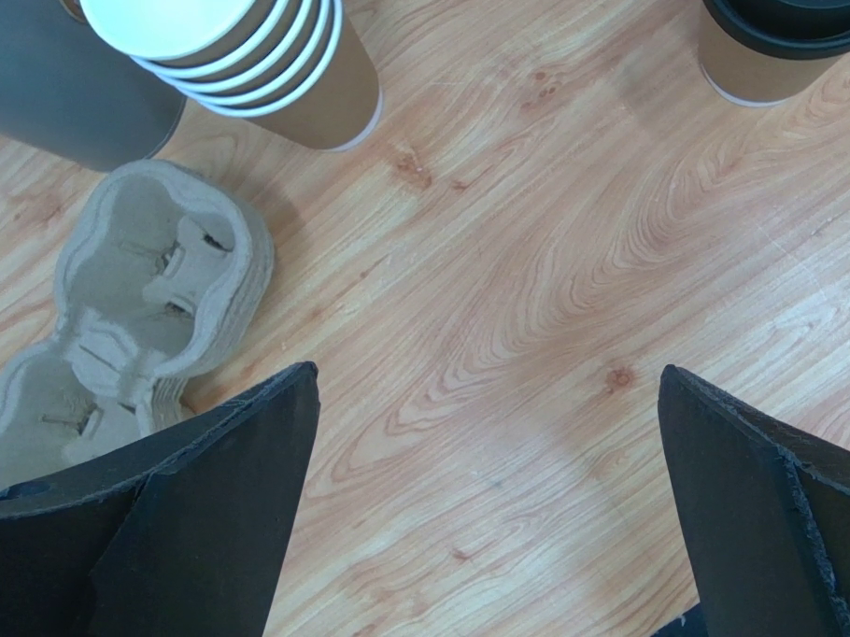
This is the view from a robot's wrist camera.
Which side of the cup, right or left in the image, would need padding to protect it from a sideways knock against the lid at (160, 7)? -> Left.
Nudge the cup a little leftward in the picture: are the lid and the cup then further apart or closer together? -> Closer together.
